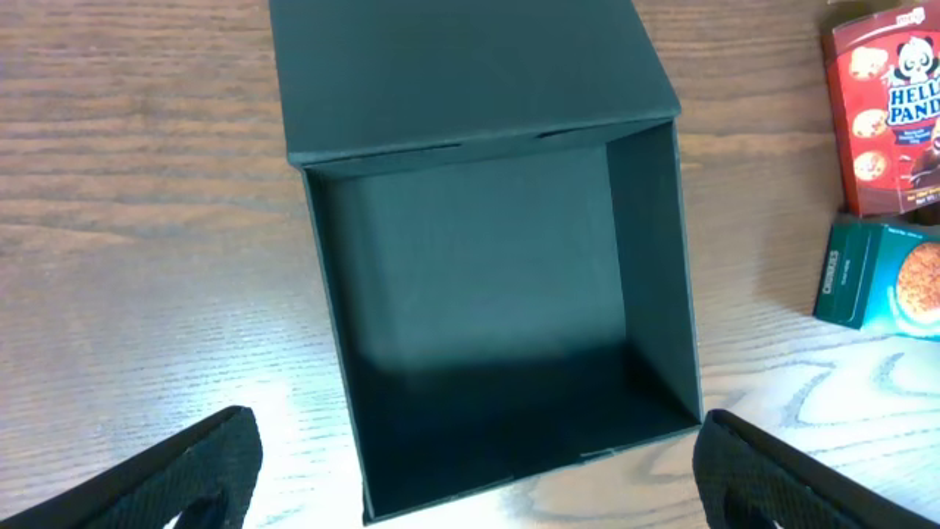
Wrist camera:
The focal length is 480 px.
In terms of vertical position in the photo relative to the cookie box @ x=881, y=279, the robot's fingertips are further down.
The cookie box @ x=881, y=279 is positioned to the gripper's right.
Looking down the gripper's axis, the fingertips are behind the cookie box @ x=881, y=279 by 0.230m.
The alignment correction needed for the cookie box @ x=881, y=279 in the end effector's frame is 0.294m right and 0.087m down.
